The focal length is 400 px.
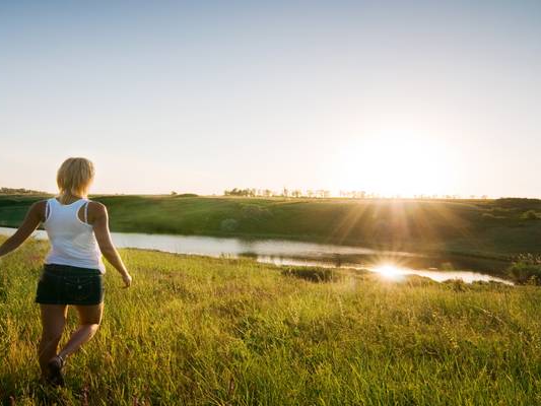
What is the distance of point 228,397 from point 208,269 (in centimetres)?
1221

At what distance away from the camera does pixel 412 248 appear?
164 ft

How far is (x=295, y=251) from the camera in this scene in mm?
44154

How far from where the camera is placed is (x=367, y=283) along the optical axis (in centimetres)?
1290

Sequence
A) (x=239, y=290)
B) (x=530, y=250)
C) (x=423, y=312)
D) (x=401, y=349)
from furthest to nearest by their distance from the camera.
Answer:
(x=530, y=250), (x=239, y=290), (x=423, y=312), (x=401, y=349)

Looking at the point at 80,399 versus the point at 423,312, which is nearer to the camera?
the point at 80,399

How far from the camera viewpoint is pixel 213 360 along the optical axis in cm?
390

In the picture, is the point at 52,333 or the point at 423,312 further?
the point at 423,312

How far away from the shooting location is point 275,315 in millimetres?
6035

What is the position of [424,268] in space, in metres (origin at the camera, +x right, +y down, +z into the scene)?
(12.80, 5.53, 35.23)

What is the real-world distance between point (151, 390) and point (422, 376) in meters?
2.39

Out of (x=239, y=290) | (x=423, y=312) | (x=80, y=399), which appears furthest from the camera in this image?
(x=239, y=290)

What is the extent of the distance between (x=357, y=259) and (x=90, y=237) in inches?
1479

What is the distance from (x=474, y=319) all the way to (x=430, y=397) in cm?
408

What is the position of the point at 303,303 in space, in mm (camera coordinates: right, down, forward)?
(539, 1710, 6844)

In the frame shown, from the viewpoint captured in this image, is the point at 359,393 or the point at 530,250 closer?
the point at 359,393

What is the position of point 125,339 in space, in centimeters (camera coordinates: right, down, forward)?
(-168, 158, 445)

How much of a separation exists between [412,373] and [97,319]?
3.03m

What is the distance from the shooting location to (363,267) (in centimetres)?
3376

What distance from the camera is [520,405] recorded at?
3.34 m

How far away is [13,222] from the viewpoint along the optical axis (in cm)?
6908

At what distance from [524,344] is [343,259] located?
34.3m

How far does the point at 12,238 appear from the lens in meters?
3.70
